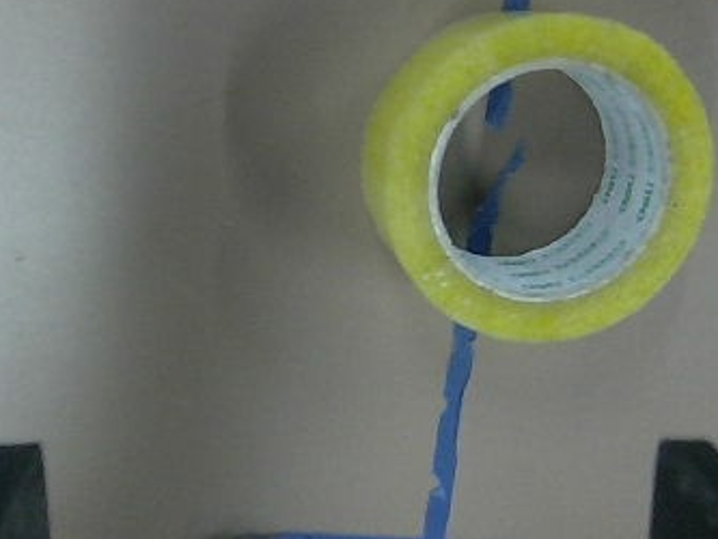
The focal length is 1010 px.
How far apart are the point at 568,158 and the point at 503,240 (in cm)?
4.0

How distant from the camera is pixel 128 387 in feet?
1.303

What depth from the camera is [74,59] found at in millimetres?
360

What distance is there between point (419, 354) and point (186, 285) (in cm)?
9.7

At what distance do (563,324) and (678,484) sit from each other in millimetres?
237

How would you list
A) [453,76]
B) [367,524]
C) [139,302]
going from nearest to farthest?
1. [453,76]
2. [139,302]
3. [367,524]

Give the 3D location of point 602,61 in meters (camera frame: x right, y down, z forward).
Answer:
(0.081, -0.070, 0.343)

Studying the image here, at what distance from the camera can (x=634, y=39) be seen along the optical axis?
0.344 metres

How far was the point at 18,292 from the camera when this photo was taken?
0.381 metres

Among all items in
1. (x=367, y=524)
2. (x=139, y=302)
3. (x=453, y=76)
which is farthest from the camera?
(x=367, y=524)

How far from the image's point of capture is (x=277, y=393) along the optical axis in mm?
407

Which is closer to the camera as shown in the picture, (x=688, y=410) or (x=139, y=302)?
(x=139, y=302)

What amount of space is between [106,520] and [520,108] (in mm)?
234

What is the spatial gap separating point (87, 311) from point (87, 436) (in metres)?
0.053

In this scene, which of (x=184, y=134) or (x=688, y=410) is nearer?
(x=184, y=134)

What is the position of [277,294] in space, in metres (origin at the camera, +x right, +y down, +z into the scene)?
(-0.032, 0.010, 0.395)

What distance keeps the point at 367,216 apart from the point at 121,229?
0.311 ft

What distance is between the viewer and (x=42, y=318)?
385 millimetres

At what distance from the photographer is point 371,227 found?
1.292 ft

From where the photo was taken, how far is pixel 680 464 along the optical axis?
141 mm

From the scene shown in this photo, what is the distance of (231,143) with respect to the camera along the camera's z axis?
1.237 feet

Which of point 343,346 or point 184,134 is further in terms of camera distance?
point 343,346

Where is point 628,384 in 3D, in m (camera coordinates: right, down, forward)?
(0.110, 0.047, 0.427)
